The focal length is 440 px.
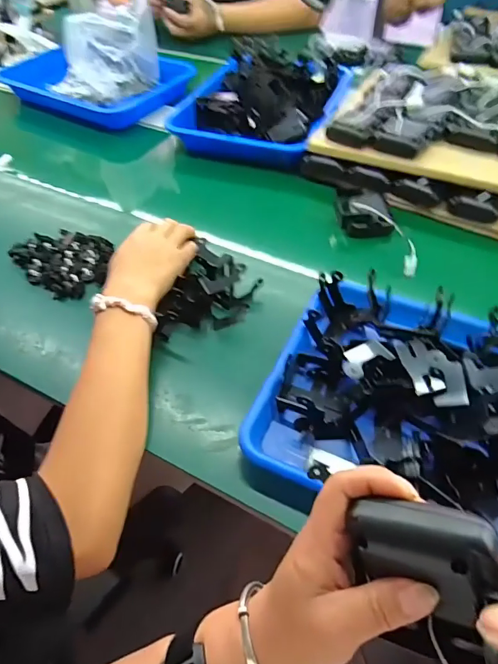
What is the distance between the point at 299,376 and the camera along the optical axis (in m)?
0.457

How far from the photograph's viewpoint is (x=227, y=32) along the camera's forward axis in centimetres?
110.1

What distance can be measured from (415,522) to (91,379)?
0.300 meters

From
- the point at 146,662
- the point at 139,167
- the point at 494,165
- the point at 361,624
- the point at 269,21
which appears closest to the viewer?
the point at 361,624

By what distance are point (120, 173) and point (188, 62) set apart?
27.1 cm

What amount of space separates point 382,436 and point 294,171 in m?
0.495

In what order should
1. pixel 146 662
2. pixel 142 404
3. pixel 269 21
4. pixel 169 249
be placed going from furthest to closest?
pixel 269 21 > pixel 169 249 > pixel 142 404 > pixel 146 662

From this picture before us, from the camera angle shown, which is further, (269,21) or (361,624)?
(269,21)

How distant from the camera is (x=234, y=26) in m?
1.087

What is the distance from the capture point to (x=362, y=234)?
625 millimetres

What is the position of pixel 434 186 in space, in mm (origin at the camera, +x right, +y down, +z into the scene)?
(266, -209, 632)

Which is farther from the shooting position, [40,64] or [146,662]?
[40,64]

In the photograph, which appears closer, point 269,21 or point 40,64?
point 40,64

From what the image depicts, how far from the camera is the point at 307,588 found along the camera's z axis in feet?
0.749

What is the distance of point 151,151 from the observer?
962 millimetres

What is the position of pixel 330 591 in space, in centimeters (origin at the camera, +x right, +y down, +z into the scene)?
(4.3, 13.6, 22.9)

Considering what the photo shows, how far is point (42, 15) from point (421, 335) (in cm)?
130.8

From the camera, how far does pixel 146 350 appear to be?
0.442 meters

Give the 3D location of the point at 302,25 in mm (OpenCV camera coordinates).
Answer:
(133, -764, 1103)

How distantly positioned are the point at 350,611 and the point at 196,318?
1.146 ft

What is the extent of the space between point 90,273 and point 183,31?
2.809 ft

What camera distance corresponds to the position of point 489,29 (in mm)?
934

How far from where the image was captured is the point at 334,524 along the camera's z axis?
235 millimetres
